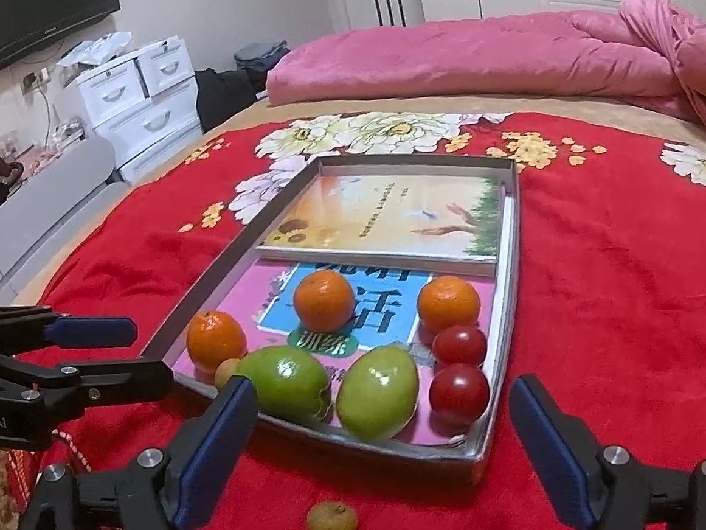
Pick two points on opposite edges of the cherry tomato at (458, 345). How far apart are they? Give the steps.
Physical span ≈ 3.0 cm
Edge pixels: (432, 345), (486, 345)
Span in the image = 486 - 432 = 54 px
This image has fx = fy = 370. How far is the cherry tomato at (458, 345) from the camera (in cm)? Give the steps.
Distance = focal length * physical span / span in the image = 370 * 3.0 / 54 = 20.6 cm
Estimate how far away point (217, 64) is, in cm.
184.8
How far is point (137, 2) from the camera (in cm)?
119.0
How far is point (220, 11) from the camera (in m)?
1.727
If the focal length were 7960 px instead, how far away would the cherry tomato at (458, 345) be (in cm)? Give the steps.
Distance = focal length * physical span / span in the image = 7960 * 3.0 / 54 = 442.2 cm
